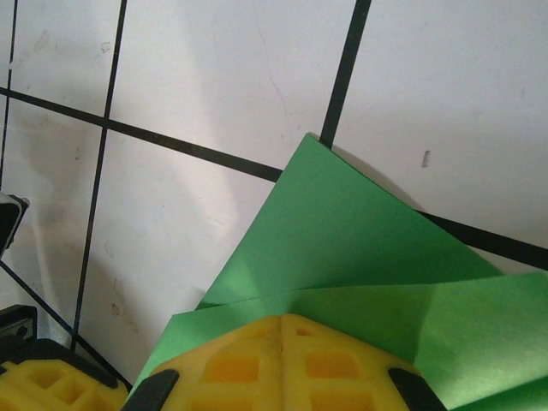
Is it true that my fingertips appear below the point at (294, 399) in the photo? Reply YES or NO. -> NO.
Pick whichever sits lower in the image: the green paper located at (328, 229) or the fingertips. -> The fingertips are lower in the image.
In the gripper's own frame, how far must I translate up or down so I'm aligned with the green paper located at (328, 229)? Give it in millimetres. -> Move the gripper 29 mm up.
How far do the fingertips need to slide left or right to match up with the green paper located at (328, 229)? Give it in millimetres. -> That's 12 mm right.
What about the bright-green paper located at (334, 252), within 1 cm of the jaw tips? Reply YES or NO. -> NO
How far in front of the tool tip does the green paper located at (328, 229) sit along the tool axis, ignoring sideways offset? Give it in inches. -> It's 0.3 in.
